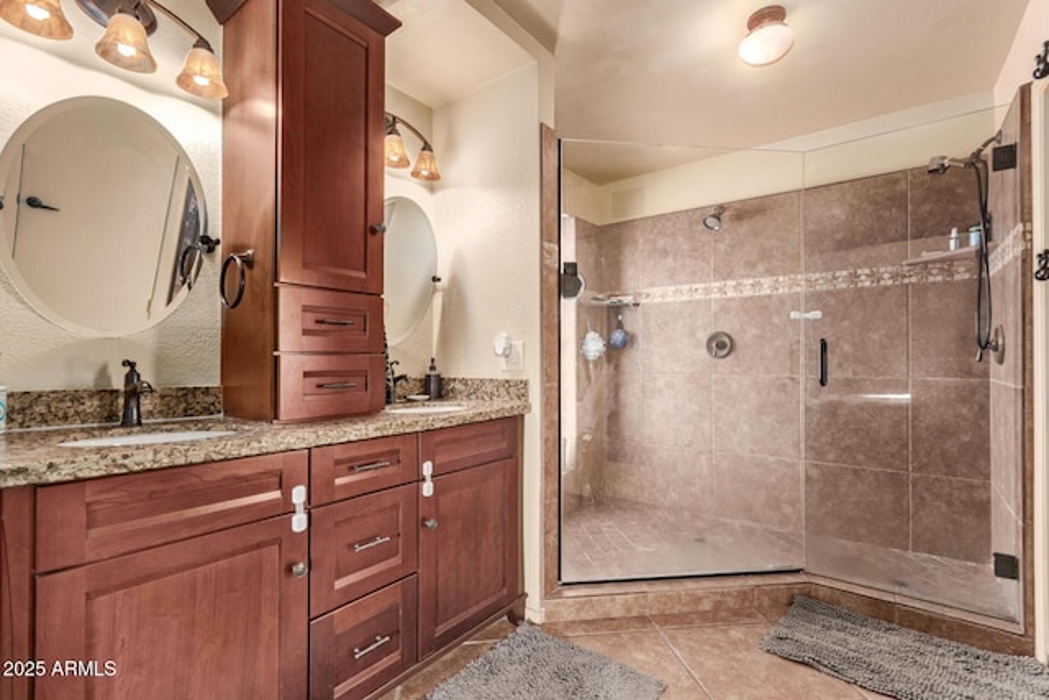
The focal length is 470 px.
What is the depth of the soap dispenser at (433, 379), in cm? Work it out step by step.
Endpoints: (432, 357), (432, 400)
Real size ~ 21.4 cm
Size in the image = 400 - 357 = 43 px
Depth = focal length * real size / size in the image = 470 * 21.4 / 43 = 233.9 cm
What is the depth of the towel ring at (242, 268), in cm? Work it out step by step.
Endpoints: (246, 250), (227, 309)
Real size ~ 19.8 cm
Size in the image = sqrt((246 - 227)**2 + (309 - 250)**2) = 62 px
Depth = focal length * real size / size in the image = 470 * 19.8 / 62 = 150.1 cm
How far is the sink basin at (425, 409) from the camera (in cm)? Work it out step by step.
Endpoints: (385, 411), (467, 406)
Real size ~ 34.4 cm
Size in the image = sqrt((467 - 385)**2 + (411 - 406)**2) = 82 px
Depth = focal length * real size / size in the image = 470 * 34.4 / 82 = 197.2 cm
